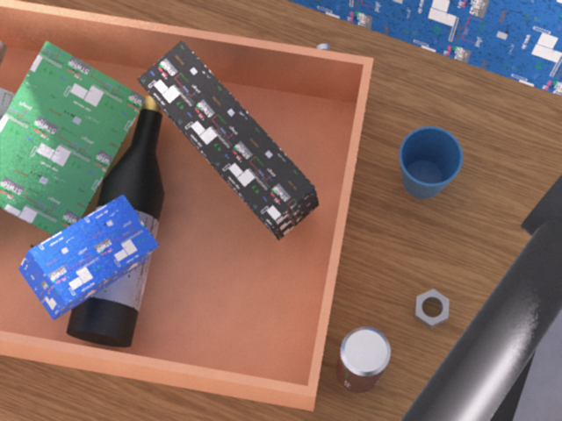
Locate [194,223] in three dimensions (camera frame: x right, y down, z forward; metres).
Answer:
(-0.106, 0.016, 1.354)

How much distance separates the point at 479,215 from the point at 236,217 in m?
0.297

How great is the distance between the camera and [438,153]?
134.7 centimetres

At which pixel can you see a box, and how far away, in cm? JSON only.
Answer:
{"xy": [230, 139], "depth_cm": 118.3}

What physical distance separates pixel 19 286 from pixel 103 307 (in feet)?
0.472

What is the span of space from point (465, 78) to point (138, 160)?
43.1cm

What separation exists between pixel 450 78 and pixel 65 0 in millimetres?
511

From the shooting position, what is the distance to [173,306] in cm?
132.3

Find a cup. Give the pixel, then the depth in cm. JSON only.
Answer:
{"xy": [428, 160], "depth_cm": 137.4}

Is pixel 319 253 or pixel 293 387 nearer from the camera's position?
pixel 293 387

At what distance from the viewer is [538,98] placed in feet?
4.603

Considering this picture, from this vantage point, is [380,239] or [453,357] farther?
[380,239]

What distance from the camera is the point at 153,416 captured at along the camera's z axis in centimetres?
128.8

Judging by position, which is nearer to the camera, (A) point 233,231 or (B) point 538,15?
(A) point 233,231

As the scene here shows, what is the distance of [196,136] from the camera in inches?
46.68

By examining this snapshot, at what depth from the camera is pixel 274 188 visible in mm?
1173

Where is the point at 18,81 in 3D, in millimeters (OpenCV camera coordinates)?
(-334, -165, 1413)

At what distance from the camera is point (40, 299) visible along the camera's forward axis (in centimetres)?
121.4

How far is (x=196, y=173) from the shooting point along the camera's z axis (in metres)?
1.374
